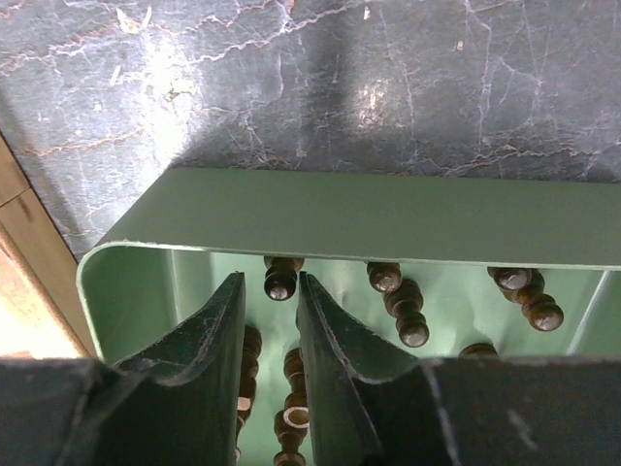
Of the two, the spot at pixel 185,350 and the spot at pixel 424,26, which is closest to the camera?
spot at pixel 185,350

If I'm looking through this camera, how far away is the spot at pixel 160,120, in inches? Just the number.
5.6

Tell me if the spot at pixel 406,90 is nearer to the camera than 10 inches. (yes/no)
Yes.

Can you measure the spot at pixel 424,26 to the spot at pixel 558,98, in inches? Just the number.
2.0

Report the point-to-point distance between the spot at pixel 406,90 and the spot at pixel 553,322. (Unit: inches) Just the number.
3.7

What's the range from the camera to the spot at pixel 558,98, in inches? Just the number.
5.6

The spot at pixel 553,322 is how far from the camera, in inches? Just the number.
5.9

